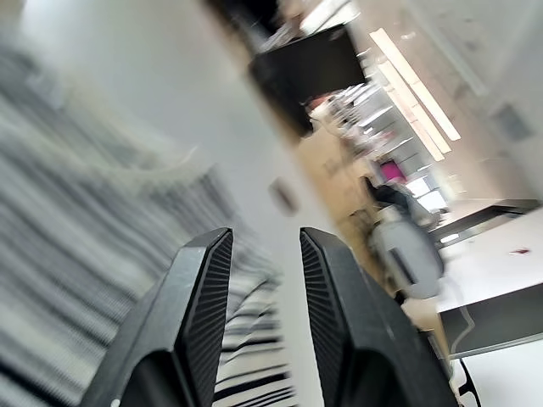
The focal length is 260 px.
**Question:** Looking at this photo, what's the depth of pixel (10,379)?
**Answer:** Approximately 6.7 cm.

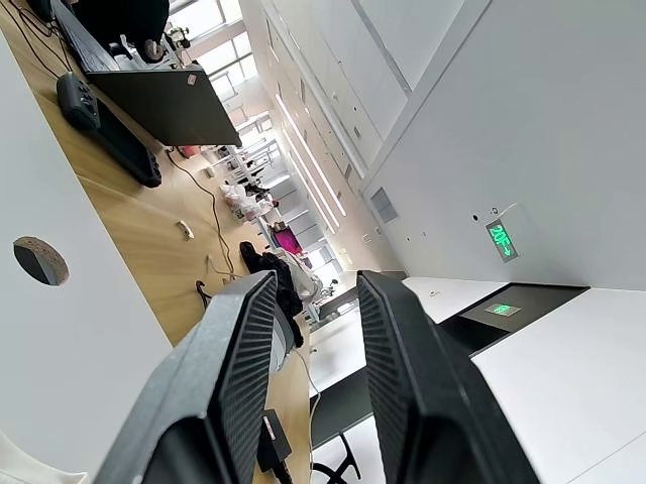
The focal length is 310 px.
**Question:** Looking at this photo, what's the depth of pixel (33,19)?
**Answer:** Approximately 50.3 cm.

